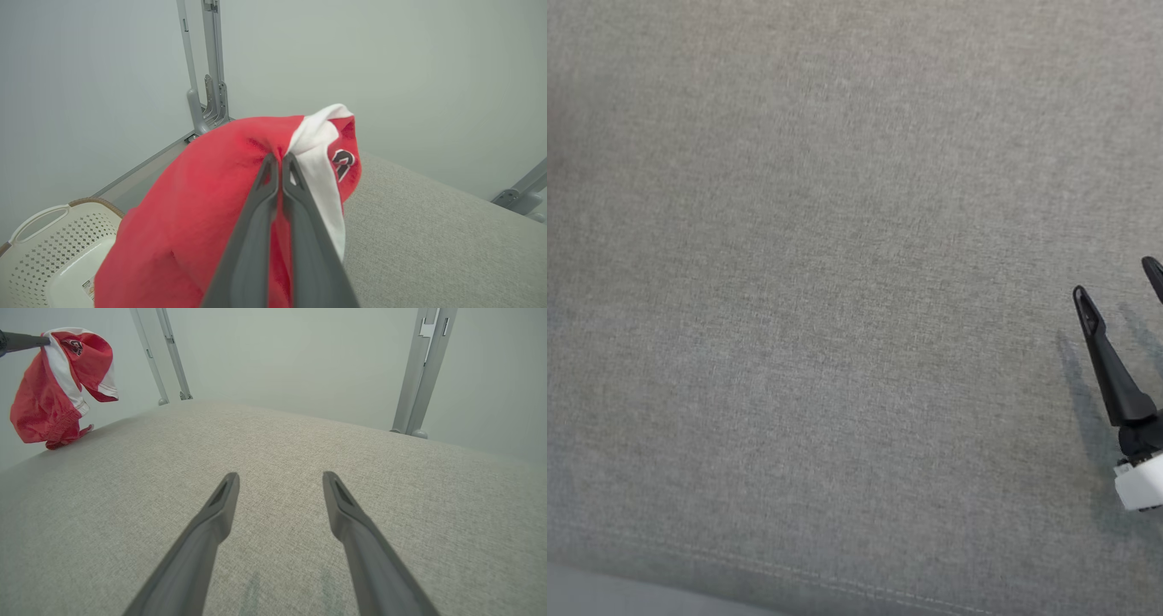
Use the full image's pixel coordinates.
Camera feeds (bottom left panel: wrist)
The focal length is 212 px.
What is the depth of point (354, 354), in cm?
56.1
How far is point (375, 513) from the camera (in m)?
0.178
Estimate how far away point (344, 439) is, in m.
0.299
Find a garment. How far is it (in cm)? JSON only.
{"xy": [51, 398], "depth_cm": 32.7}
